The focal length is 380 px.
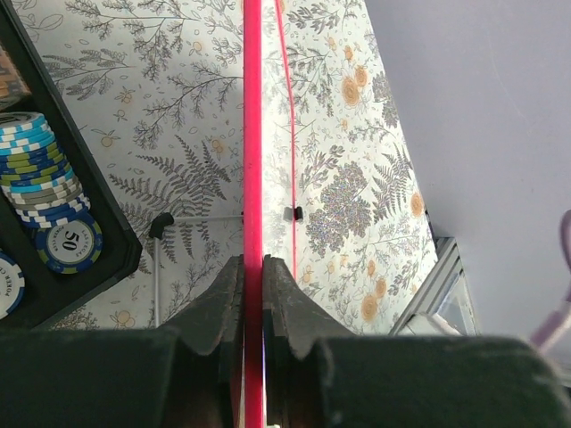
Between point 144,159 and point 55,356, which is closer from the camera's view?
point 55,356

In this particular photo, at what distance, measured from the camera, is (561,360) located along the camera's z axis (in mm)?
779

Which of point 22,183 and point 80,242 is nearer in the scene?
point 22,183

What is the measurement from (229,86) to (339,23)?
240 mm

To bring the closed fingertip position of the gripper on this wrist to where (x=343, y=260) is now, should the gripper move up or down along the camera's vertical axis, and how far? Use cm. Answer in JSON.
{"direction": "down", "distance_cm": 4.1}

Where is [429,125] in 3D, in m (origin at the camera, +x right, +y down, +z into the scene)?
(0.254, -0.157, 0.693)

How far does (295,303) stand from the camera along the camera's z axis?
93mm

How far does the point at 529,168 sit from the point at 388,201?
246mm

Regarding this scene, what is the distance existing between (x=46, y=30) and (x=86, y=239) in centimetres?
15.9

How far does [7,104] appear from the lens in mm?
199

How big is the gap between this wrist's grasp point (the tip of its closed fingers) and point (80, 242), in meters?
0.144

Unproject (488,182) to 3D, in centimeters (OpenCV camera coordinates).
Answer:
(35.4, -5.5, 68.8)

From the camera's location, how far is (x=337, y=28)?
20.89 inches

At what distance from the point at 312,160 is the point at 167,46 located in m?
0.213

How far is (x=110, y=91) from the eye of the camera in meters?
0.298

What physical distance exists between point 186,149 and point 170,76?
0.066m

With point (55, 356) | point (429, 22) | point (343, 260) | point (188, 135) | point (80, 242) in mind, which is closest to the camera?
point (55, 356)

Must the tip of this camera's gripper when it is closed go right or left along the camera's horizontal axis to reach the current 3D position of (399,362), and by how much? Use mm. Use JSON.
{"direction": "right", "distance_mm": 20}

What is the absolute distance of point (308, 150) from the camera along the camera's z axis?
472mm

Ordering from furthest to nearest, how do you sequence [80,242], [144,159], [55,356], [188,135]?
[188,135]
[144,159]
[80,242]
[55,356]

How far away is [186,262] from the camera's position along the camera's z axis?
1.112 ft

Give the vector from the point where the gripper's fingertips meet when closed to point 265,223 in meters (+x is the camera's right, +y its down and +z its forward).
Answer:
(-0.011, -0.010, 0.261)

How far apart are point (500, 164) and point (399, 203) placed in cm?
19.5

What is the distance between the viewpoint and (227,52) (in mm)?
387

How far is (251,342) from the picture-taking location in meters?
0.116

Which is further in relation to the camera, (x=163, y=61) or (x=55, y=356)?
(x=163, y=61)

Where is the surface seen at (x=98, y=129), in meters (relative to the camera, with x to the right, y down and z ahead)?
(-0.146, -0.066, 0.290)
